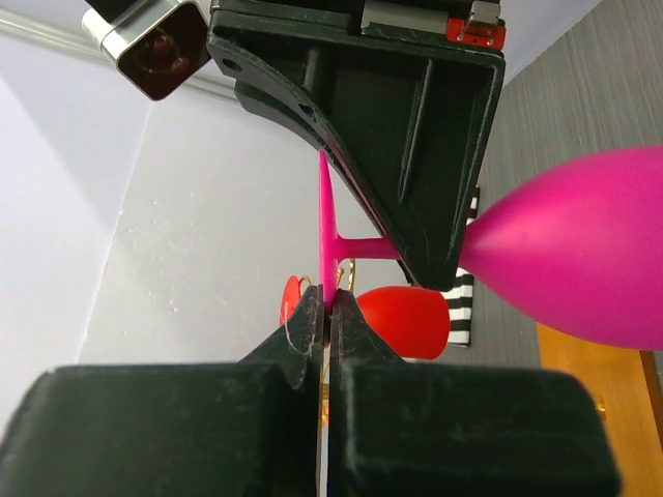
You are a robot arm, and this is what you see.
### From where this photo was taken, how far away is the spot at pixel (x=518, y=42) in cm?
65.5 cm

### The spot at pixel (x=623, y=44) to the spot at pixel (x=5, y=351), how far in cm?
93.4 cm

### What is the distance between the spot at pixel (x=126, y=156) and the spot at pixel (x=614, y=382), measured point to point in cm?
79.5 cm

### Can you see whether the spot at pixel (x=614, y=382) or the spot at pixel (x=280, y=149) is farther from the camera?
the spot at pixel (x=280, y=149)

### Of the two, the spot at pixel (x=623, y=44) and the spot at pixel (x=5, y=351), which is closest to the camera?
the spot at pixel (x=623, y=44)

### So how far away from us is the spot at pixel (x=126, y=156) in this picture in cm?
72.9 cm

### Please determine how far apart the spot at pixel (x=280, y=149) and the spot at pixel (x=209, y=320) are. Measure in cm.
37.8 cm

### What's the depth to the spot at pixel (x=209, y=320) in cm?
70.0 cm

